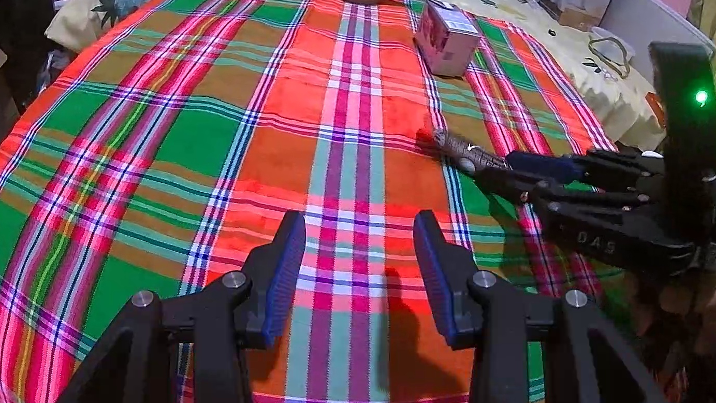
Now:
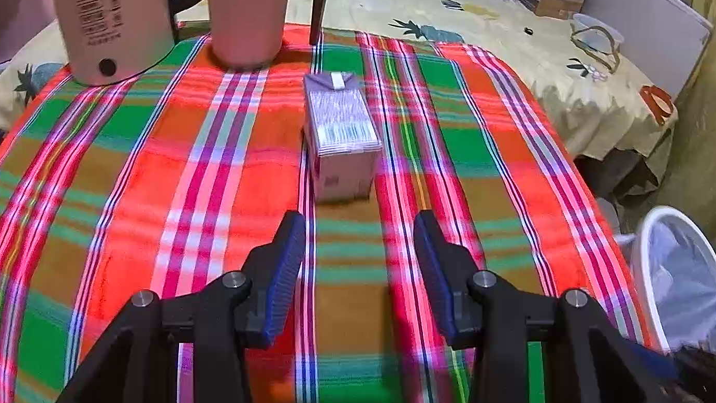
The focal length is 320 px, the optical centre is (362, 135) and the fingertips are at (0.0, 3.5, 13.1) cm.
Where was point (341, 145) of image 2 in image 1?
[460, 29]
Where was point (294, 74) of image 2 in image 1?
[398, 11]
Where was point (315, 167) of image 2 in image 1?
[441, 44]
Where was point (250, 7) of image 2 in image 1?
out of view
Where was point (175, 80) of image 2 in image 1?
out of view
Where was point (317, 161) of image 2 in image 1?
[445, 37]
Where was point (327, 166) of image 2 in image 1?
[449, 43]
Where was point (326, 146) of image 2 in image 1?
[452, 28]
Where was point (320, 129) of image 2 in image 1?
[448, 21]
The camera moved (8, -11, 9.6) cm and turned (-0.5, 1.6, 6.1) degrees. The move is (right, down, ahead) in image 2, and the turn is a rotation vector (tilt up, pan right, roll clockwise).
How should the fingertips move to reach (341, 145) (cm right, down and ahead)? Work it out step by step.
In image 1: (460, 29)
Lens distortion: too large to triangulate
Depth by eye: about 16.8 cm
Right of the camera = (x - centre x) * depth / focal length = (341 - 362) * 16.8 / 320 = -1.1 cm
Down from the camera = (y - centre y) * depth / focal length = (145 - 135) * 16.8 / 320 = 0.5 cm
From the fingertips = (right, down, depth) - fingertips = (-1.1, 0.5, 16.8) - (0.0, 3.5, 13.1) = (-1.1, -3.0, 3.7) cm
Between the fingers? no
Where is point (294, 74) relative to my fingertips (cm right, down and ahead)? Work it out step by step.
In image 1: (398, 11)
Lens distortion: small
Without the rotation = (398, 11) rotated by (0.5, -1.6, -6.1) degrees = (376, 5)
Shift in x = 376 - 294 = 82 px
Pixels from centre = 376 - 362 = 14 px
Depth = (focal length * move right - pixels from centre * move ahead) / shift = (320 * 8 - 14 * 9.6) / 82 = (2560 - 134.4) / 82 = 2425.6 / 82 = 29.6 cm
Right of the camera: about -6.4 cm
Down from the camera: about -5.9 cm
From the fingertips = (right, down, depth) - fingertips = (-6.4, -5.9, 29.6) - (0.0, 3.5, 13.1) = (-6.4, -9.4, 16.5) cm
Between the fingers? no
